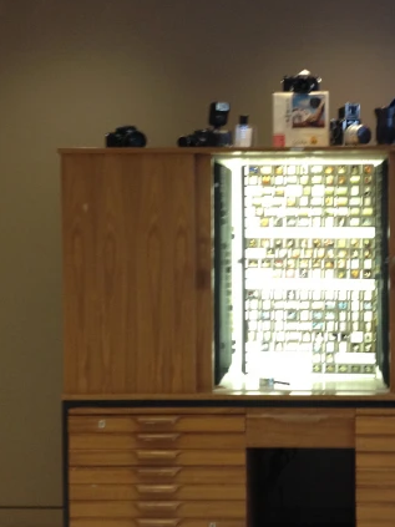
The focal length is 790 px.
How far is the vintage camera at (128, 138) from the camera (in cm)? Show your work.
Endpoints: (105, 138), (147, 138)
True size ~ 17.1 cm
Apparent size = 147 - 105 = 42 px
Depth = focal length * true size / apparent size = 790 * 17.1 / 42 = 321.6 cm
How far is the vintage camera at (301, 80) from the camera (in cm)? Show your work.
Endpoints: (282, 81), (320, 83)
True size ~ 15.7 cm
Apparent size = sqrt((320 - 282)**2 + (83 - 81)**2) = 38 px
Depth = focal length * true size / apparent size = 790 * 15.7 / 38 = 326.4 cm
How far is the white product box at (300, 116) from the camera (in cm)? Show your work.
Endpoints: (291, 91), (291, 148)
True size ~ 22.7 cm
Apparent size = 148 - 91 = 57 px
Depth = focal length * true size / apparent size = 790 * 22.7 / 57 = 314.6 cm
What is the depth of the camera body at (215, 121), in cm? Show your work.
Endpoints: (176, 142), (231, 141)
True size ~ 22.2 cm
Apparent size = sqrt((231 - 176)**2 + (142 - 141)**2) = 55 px
Depth = focal length * true size / apparent size = 790 * 22.2 / 55 = 318.9 cm
